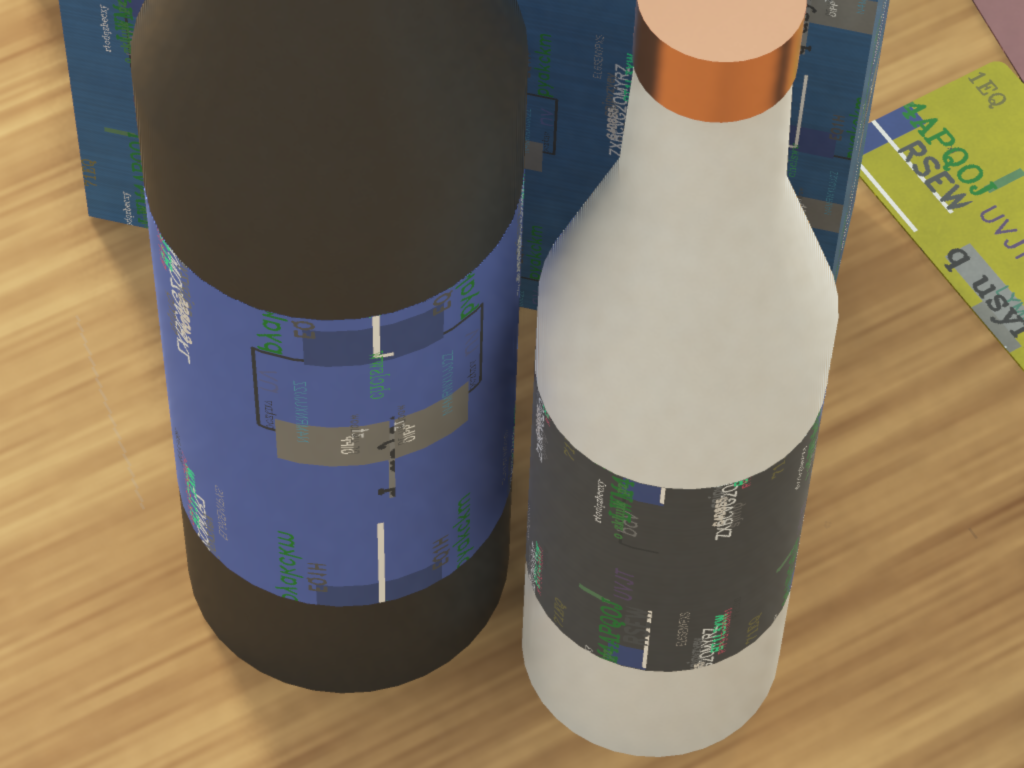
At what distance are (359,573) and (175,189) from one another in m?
0.125

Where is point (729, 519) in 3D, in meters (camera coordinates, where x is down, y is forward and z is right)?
(0.028, 0.692, 0.044)

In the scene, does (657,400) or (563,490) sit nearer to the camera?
(657,400)

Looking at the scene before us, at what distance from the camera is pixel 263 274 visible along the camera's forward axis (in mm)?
649

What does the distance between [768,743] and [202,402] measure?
0.164m

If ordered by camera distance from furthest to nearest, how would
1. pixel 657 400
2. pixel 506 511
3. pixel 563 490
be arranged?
1. pixel 506 511
2. pixel 563 490
3. pixel 657 400

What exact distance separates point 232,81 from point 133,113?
20.1cm

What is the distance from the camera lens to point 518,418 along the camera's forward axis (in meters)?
0.826

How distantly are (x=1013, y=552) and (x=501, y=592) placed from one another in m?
0.122

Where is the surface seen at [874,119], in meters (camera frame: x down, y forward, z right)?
(-0.068, 0.879, 0.094)

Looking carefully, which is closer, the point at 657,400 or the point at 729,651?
the point at 657,400

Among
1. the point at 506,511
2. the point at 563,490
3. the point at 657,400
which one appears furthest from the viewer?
the point at 506,511

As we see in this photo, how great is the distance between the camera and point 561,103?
30.43 inches

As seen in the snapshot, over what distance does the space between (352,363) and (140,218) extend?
194mm

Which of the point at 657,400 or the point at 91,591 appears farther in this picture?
the point at 91,591

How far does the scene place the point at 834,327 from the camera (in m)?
0.673

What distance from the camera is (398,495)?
2.346 feet

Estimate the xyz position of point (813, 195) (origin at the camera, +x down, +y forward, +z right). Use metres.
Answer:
(-0.043, 0.778, 0.069)

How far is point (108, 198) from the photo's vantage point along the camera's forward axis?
84.7cm

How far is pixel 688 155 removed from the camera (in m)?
0.615

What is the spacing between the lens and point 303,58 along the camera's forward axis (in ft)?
2.005

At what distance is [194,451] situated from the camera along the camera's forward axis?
2.382ft

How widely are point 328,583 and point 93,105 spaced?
0.482 feet
